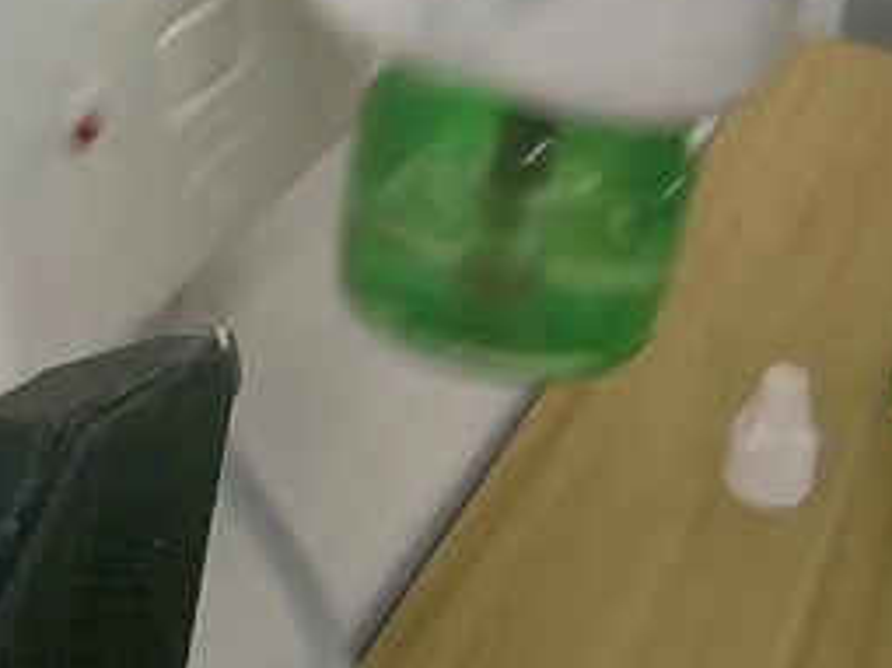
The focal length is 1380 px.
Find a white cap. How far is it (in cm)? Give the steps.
Pixel: (778, 438)
Opposite edges: (771, 368), (771, 508)
Apparent size = 508 - 368 = 140 px
Physical size: about 4.3 cm
Distance = focal length * physical size / apparent size = 1380 * 4.3 / 140 = 42.4 cm
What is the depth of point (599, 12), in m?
0.140
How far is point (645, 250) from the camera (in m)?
0.180
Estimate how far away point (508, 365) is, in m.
0.180
